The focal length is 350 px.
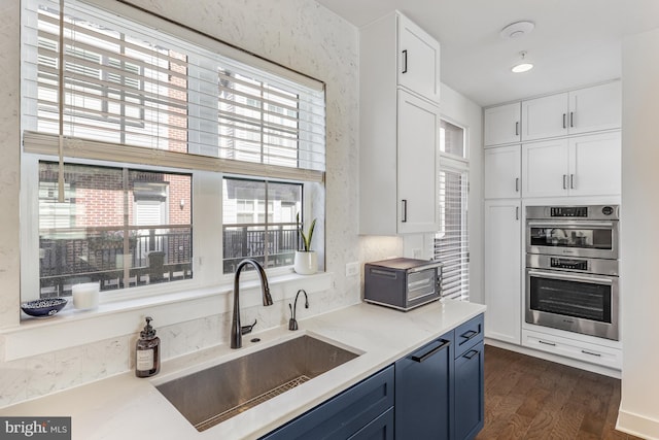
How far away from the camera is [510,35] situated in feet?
7.47

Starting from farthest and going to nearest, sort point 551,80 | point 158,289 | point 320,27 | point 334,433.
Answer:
point 551,80
point 320,27
point 158,289
point 334,433

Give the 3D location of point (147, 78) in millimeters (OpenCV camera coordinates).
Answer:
(-709, -550, 1351)

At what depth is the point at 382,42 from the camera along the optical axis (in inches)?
83.8

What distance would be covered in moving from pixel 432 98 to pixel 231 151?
143 cm

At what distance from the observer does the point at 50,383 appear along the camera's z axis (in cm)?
113

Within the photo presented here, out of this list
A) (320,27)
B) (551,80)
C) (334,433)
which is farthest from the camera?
(551,80)

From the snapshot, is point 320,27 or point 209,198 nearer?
point 209,198

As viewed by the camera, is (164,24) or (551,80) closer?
(164,24)

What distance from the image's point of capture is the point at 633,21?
214cm

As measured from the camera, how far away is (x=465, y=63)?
9.04 ft

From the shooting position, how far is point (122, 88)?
4.20 ft

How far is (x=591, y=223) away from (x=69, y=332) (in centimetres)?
377

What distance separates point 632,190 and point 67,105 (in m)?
3.11

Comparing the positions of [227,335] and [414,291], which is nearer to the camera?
[227,335]

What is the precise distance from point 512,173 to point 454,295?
140 cm

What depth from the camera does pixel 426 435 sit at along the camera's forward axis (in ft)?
5.48

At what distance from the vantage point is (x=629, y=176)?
2.31m

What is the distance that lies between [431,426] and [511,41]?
2479mm

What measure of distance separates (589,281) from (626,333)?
0.85 meters

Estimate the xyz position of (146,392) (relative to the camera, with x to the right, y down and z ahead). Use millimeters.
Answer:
(-611, 575, 1157)

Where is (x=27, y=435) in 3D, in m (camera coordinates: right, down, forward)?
(-0.87, 0.62, 1.00)

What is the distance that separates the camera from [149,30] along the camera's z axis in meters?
1.37
